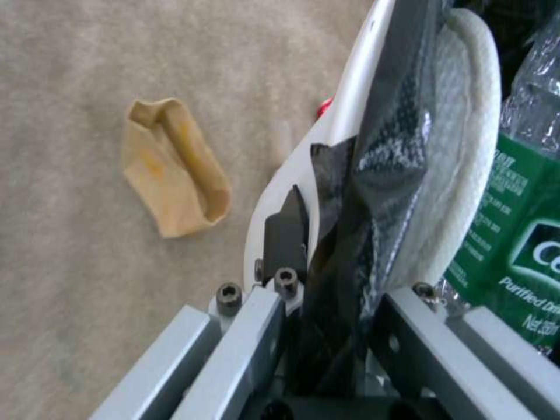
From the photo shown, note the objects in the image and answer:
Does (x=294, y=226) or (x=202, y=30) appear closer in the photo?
(x=294, y=226)

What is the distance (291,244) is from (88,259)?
15.98 inches

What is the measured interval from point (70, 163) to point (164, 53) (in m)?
0.22

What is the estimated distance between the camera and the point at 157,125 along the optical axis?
46.2 centimetres

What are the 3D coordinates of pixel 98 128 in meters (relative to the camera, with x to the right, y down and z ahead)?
(-0.281, -0.094, 0.437)

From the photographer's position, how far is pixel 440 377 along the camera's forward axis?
0.221ft

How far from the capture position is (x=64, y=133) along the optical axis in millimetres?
411

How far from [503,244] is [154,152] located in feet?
1.38

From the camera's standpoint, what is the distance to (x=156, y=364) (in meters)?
0.07

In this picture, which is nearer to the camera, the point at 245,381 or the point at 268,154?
the point at 245,381

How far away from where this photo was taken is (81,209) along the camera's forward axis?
0.41 metres

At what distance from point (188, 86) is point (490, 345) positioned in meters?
0.55

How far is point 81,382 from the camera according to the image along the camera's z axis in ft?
1.23

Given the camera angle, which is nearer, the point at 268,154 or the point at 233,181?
the point at 233,181

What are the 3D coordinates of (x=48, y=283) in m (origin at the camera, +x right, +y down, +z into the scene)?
(-0.307, 0.074, 0.373)

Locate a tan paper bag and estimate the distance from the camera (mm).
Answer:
[172,167], 437 mm

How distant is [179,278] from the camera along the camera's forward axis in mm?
467

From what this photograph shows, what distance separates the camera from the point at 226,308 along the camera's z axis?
90mm
